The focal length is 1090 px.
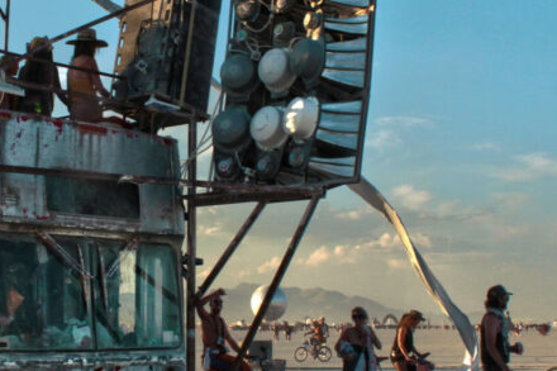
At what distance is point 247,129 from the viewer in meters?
12.1

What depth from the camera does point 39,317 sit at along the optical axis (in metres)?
9.93

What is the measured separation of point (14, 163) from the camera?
32.7ft

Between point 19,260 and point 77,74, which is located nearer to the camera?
point 19,260

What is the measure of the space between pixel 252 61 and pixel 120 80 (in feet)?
5.16

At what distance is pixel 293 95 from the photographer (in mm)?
11979

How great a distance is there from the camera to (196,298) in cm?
1214

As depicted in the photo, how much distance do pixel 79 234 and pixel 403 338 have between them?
8.66 metres

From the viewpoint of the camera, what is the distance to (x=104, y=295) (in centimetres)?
1055

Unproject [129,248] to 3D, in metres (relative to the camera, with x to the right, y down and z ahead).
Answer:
(-1.49, 0.64, 10.90)

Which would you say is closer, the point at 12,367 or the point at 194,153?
the point at 12,367

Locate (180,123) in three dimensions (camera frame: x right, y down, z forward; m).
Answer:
(-1.13, -0.72, 12.58)

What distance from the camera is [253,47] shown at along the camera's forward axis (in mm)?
12539

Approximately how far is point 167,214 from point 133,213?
0.49 meters

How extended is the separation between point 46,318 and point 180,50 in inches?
158

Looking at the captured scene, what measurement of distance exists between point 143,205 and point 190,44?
2480 millimetres

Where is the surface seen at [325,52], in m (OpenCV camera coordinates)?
(0.50, -1.43, 11.78)

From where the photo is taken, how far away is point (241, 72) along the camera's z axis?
12347mm

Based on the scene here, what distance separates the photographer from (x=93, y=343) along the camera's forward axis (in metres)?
10.3

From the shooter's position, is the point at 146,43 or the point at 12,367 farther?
the point at 146,43

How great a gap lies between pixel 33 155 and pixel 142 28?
3.29m
